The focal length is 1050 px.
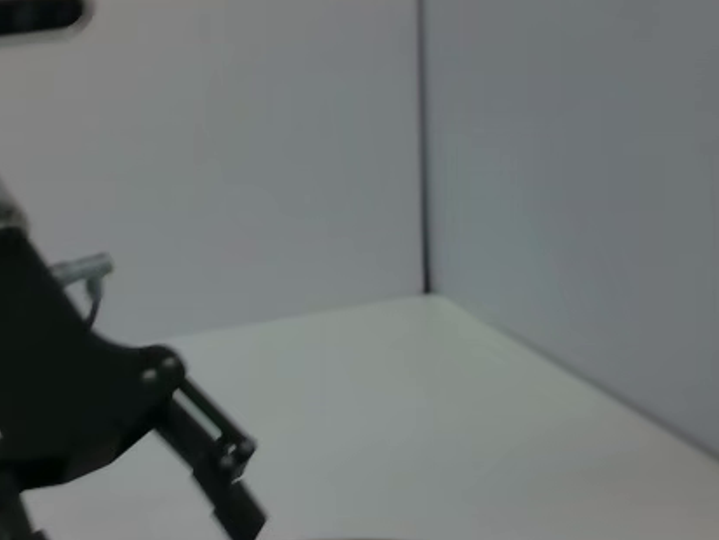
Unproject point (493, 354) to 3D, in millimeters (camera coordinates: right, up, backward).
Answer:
(108, -68, -851)

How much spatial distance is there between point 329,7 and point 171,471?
42.3 centimetres

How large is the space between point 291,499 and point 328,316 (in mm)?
331

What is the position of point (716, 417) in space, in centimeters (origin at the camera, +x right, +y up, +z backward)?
(21.5, -8.9, -64.7)

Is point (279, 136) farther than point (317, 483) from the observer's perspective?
Yes

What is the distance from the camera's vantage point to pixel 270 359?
33.59 inches

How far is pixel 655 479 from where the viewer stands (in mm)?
648

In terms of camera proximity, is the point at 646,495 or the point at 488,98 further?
the point at 488,98

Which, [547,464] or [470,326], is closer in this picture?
[547,464]

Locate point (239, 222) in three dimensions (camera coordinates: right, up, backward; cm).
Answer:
(-10.4, 4.2, -91.0)

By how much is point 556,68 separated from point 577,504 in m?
0.30

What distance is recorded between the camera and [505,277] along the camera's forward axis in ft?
2.78

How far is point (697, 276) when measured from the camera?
640 mm

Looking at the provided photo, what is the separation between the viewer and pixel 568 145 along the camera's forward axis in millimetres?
739

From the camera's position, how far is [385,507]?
2.040ft

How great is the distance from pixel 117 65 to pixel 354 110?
210mm

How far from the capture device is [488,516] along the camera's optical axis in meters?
0.61

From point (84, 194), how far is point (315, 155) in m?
0.20

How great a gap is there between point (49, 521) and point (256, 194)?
375mm

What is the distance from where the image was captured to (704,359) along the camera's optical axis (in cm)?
64.8

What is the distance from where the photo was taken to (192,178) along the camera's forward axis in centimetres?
88.2
